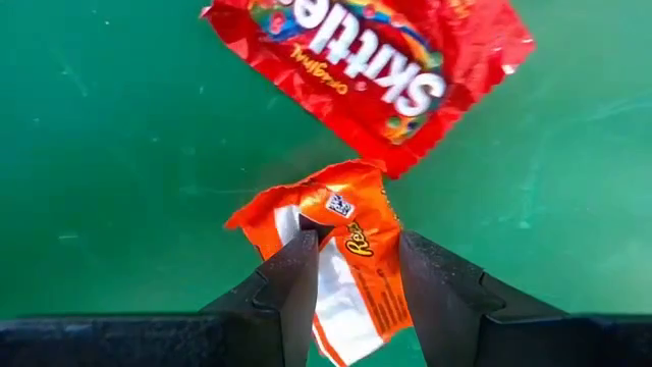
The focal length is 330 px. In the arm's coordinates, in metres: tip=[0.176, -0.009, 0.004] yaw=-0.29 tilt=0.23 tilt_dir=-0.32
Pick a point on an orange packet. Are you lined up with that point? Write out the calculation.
Orange packet: pixel (341, 240)
Spot straight below the gripper: (359, 244)
Offset right in the image ≈ -0.007 m
Offset up in the image ≈ 0.004 m
Image right, in the arm's axes = (cos(yaw), sin(yaw)) = (cos(-0.29), sin(-0.29)) = (0.958, -0.286)
Image up, in the arm's axes = (-sin(yaw), cos(yaw)) = (0.286, 0.958)
Move = offset right × image right + offset up × image up = -0.007 × (0.958, -0.286) + 0.004 × (0.286, 0.958) = (-0.006, 0.006) m
Target = tip + move = (0.176, -0.009) + (-0.006, 0.006) = (0.170, -0.003) m
Length of the move = √((-0.006)² + 0.006²) = 0.008 m
Lined up (within 0.02 m)? 0.008 < 0.02, so yes
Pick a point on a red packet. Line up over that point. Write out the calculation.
Red packet: pixel (368, 61)
Spot straight below the gripper: (359, 244)
Offset right in the image ≈ 0.002 m
Offset up in the image ≈ 0.057 m
Image right, in the arm's axes = (cos(yaw), sin(yaw)) = (cos(-0.29), sin(-0.29)) = (0.958, -0.286)
Image up, in the arm's axes = (-sin(yaw), cos(yaw)) = (0.286, 0.958)
Move = offset right × image right + offset up × image up = 0.002 × (0.958, -0.286) + 0.057 × (0.286, 0.958) = (0.018, 0.054) m
Target = tip + move = (0.176, -0.009) + (0.018, 0.054) = (0.194, 0.045) m
Length of the move = √(0.018² + 0.054²) = 0.057 m
Lined up already (within 0.02 m)? 0.057 ≥ 0.02, so no
